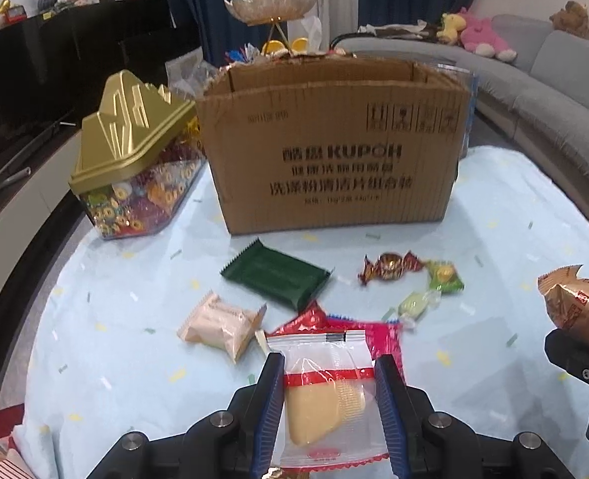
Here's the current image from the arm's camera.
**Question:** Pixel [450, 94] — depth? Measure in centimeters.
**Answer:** 21 centimeters.

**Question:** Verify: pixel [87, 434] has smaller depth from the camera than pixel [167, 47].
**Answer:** Yes.

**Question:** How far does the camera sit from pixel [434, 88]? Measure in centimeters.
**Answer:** 21 centimeters.

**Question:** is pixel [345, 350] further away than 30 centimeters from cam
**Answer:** No.

